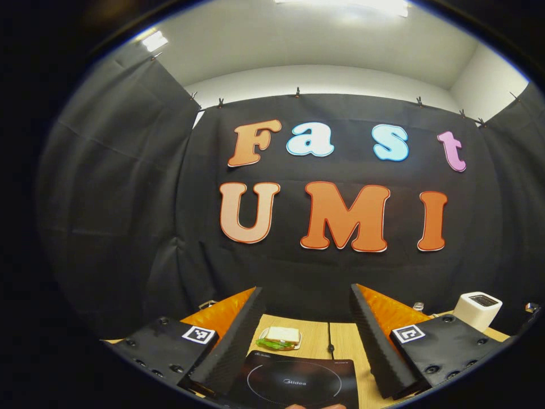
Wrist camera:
Looking at this photo, what's the depth of the sandwich seen at 279,336 in millimetres? Format: JSON
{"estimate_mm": 419}
Tell me the distance between the camera and pixel 413,112. Report lengths in millimetres. Format: JSON
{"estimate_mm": 610}
Report the point-to-point distance between the sandwich seen at 279,336 and pixel 255,219. Report lengths in millimetres. Format: JSON
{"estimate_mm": 513}
Compared to pixel 284,327, how much farther from the lens is pixel 255,219 in millimetres? Format: JSON
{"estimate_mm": 252}
Estimate the distance from the camera to pixel 410,261. Report lengths in millimetres. Format: JSON
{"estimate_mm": 489}
